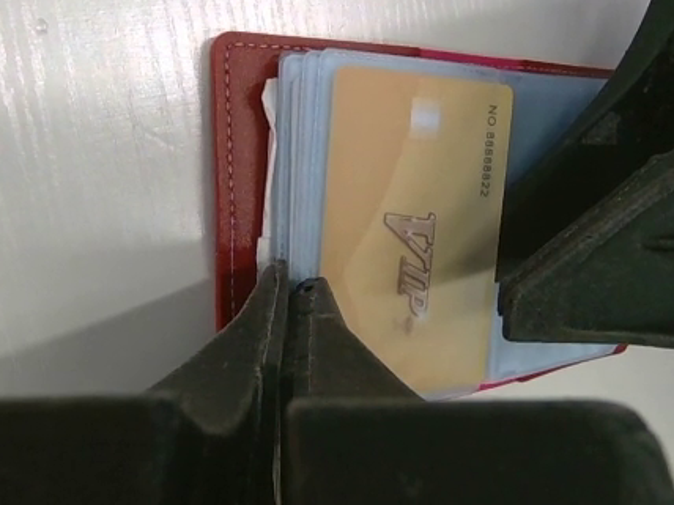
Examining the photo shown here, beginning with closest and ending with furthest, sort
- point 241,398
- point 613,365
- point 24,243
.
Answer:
1. point 241,398
2. point 24,243
3. point 613,365

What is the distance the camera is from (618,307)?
0.446 ft

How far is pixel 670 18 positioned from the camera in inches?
6.67

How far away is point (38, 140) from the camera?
0.12 meters

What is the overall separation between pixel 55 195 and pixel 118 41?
3.5 cm

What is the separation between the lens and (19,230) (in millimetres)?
123

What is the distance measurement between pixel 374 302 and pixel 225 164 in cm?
5.1

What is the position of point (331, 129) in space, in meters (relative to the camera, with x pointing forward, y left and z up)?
(0.144, 0.001, 0.029)

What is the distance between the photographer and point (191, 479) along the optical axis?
4.6cm

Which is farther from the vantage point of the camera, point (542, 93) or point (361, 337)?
point (542, 93)

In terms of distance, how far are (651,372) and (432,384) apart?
0.13 m

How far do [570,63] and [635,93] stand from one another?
0.137 feet

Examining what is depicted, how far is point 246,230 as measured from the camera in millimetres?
148

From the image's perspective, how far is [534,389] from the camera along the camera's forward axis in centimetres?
21.7

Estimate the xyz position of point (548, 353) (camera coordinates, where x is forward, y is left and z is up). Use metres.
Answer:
(0.203, -0.069, -0.033)

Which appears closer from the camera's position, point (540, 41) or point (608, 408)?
point (608, 408)

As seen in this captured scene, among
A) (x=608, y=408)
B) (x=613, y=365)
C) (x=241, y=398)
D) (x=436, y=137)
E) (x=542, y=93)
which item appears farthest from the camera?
(x=613, y=365)

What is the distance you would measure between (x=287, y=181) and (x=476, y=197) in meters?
0.05

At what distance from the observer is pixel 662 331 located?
0.453 ft

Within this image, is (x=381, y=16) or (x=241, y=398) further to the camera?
(x=381, y=16)

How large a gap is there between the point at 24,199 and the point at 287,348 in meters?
0.07

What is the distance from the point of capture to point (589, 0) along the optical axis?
0.685ft

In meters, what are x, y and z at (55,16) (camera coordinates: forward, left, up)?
(0.121, 0.057, 0.048)
